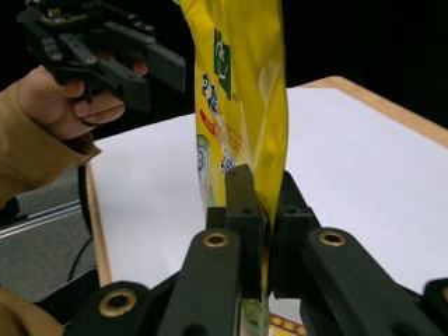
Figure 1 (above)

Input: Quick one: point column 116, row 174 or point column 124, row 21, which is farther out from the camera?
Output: point column 116, row 174
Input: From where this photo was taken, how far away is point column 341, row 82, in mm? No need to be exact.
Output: approximately 694 mm
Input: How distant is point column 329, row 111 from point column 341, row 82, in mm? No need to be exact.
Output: approximately 171 mm
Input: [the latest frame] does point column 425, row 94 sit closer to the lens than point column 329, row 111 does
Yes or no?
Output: no
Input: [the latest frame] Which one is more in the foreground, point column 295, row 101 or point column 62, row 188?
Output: point column 295, row 101
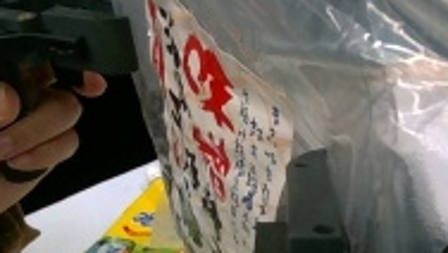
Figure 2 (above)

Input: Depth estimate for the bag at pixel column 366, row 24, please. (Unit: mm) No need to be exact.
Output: approximately 84 mm
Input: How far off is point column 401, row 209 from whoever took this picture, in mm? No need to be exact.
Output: approximately 74 mm
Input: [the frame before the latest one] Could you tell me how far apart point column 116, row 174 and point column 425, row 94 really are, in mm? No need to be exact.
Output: approximately 1564 mm
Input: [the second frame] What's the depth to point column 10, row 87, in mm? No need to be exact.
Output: approximately 266 mm
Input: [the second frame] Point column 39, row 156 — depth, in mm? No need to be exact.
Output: approximately 306 mm
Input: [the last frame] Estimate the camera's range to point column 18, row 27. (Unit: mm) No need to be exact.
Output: approximately 229 mm
